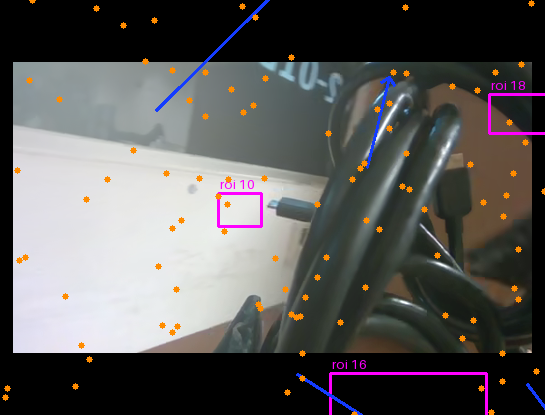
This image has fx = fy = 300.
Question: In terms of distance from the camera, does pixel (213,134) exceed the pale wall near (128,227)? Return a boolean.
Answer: true

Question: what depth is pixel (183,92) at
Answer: 55.3 cm

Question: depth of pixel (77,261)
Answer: 45.8 cm

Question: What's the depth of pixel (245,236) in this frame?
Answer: 70.7 cm

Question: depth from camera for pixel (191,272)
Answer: 62.2 cm

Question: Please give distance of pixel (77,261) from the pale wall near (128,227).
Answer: 8.7 cm

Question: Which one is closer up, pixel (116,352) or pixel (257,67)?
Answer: pixel (116,352)

